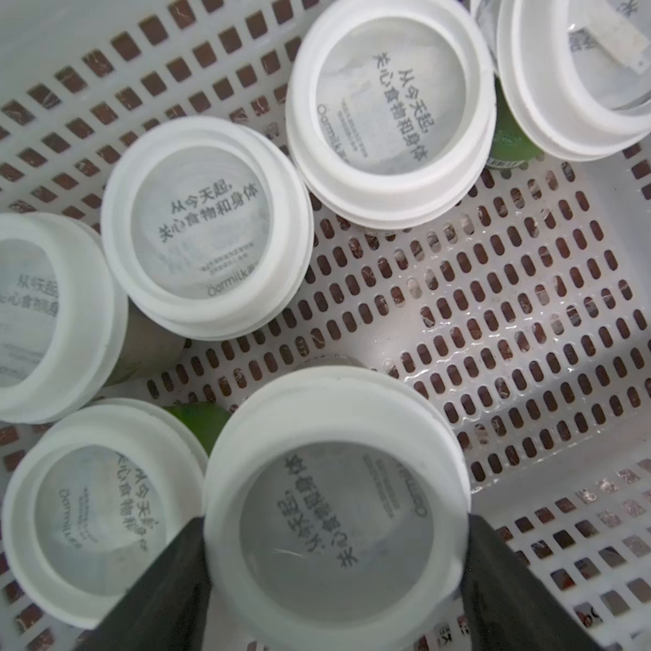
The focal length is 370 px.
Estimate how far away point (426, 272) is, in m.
0.196
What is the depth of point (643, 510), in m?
0.153
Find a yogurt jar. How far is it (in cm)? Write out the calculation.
Location: (335, 508)
Endpoints: (204, 508), (470, 508)
Size in the image = 470 - 204 = 266 px
Physical size ≈ 6.1 cm
Depth = focal length * physical size / size in the image = 370 * 6.1 / 266 = 8.5 cm
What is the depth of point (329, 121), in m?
0.121
